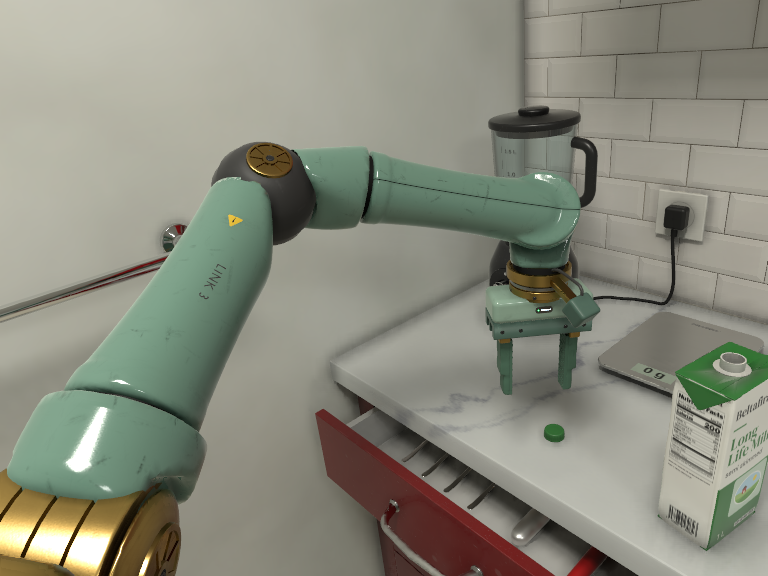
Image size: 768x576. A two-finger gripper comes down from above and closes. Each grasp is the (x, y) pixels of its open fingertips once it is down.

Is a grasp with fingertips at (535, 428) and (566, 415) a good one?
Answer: No

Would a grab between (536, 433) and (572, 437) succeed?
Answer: Yes

